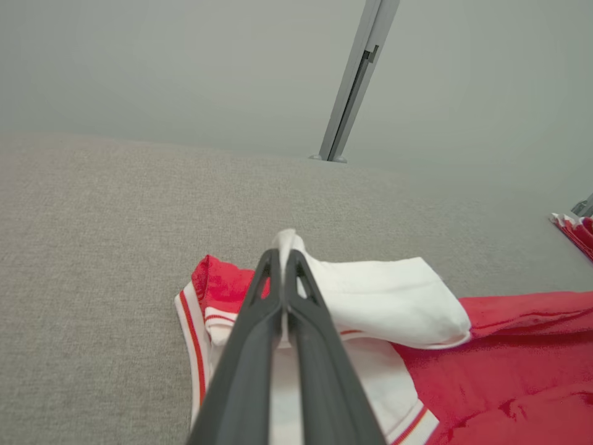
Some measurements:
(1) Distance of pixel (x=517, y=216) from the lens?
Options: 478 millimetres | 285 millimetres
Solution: 478 millimetres
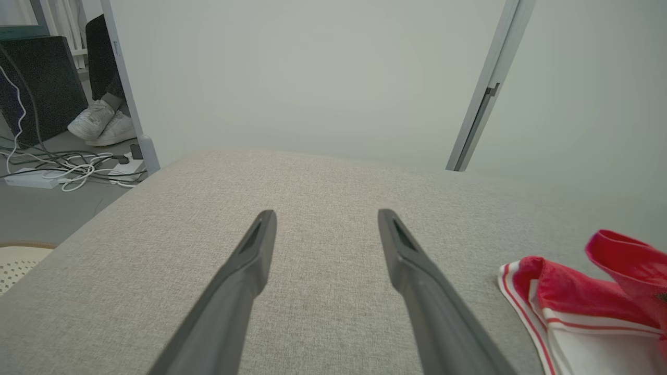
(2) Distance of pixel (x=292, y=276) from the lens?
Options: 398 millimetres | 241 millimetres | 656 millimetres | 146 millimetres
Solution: 241 millimetres
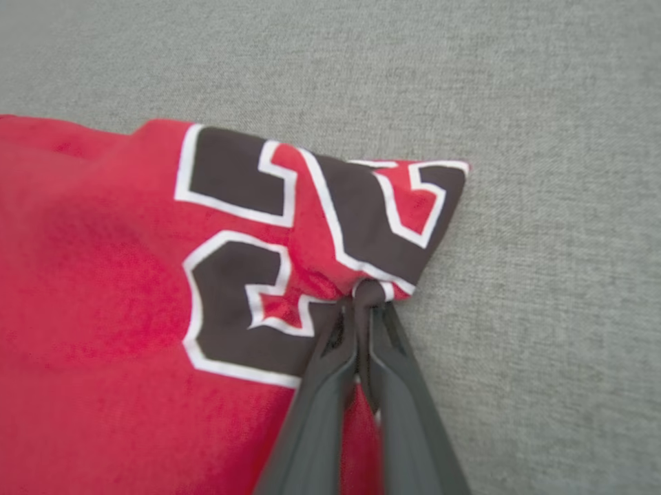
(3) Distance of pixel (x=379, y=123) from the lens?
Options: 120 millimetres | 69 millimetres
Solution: 120 millimetres
